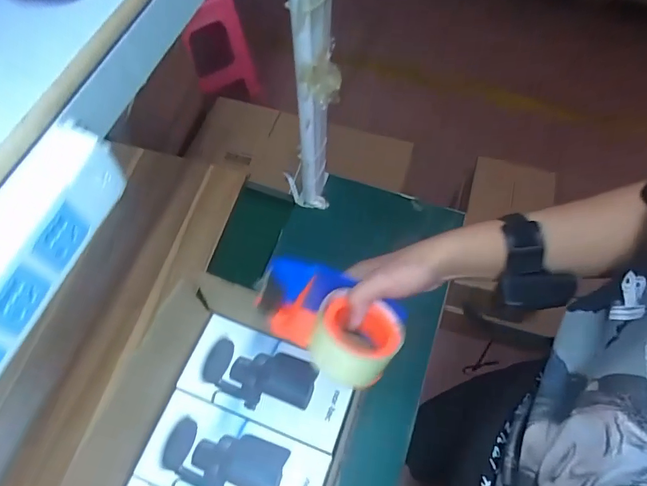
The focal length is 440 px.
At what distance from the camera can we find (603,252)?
0.412 meters

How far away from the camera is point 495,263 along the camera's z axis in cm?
43.6

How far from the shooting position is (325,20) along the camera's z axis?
1.865 ft

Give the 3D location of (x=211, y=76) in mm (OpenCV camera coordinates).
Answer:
(-443, -658, 1733)

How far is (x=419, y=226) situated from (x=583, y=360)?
54.5cm

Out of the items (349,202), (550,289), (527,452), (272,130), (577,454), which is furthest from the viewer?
(272,130)

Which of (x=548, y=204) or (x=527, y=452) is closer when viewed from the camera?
(x=527, y=452)

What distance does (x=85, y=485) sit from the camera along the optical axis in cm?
52.1

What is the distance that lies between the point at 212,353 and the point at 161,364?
0.243ft

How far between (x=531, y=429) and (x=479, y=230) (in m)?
0.189

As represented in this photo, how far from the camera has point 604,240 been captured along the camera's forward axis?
1.343 feet

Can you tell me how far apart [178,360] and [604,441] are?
0.514m

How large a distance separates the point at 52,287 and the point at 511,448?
1.421 ft

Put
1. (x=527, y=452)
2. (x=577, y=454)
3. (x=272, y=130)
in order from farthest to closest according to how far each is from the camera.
(x=272, y=130) > (x=527, y=452) > (x=577, y=454)

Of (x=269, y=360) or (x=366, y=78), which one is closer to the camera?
(x=269, y=360)

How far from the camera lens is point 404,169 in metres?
1.660

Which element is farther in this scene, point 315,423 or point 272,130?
point 272,130

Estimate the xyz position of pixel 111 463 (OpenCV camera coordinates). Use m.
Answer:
(-0.274, 0.284, 0.543)

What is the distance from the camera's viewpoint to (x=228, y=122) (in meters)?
1.516

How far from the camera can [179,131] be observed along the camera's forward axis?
1469mm

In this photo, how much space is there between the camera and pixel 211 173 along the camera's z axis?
0.918m

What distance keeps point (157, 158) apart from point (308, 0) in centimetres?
50.6

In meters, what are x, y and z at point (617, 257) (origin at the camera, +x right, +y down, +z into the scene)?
(0.270, 0.014, 0.412)
